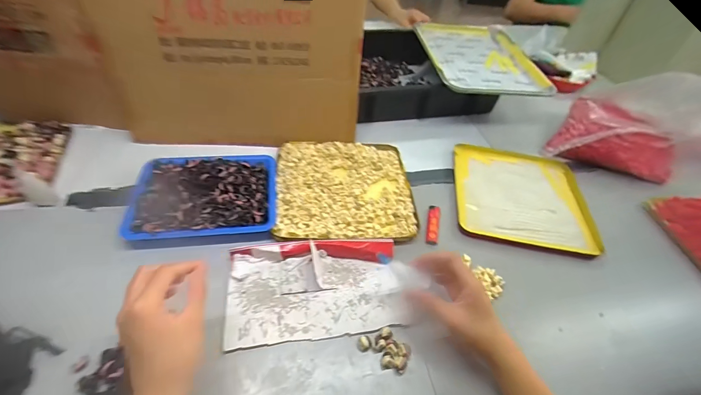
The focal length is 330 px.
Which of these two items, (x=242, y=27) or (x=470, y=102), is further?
(x=470, y=102)

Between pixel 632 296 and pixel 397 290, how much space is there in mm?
669

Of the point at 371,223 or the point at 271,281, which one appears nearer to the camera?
the point at 271,281

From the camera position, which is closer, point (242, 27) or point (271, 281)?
point (271, 281)

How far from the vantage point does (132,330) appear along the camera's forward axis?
0.926 ft

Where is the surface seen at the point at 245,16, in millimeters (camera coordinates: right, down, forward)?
(-166, -283, 520)

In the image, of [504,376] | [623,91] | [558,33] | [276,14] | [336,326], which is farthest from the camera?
[558,33]

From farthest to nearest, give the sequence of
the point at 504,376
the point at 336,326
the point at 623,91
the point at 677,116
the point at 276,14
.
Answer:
1. the point at 623,91
2. the point at 677,116
3. the point at 276,14
4. the point at 336,326
5. the point at 504,376

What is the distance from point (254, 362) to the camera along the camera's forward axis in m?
0.384

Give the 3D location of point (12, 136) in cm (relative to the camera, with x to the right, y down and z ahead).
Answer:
(-59.1, -10.6, 57.9)

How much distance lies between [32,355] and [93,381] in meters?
0.078

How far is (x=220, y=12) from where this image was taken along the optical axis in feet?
1.667

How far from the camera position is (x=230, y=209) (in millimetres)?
506

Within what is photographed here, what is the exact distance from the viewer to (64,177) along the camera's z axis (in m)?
0.563

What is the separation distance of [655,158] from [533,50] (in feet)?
1.518

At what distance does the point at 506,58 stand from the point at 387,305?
67.5 centimetres

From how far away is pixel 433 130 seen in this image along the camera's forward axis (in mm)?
786

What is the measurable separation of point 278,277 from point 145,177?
0.912ft

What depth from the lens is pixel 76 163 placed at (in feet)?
1.926

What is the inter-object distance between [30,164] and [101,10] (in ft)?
0.940

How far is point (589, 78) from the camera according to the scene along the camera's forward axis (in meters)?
0.858

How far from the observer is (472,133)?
77.0 centimetres

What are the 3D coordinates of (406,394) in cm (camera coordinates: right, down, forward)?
(6.5, 22.9, 38.4)
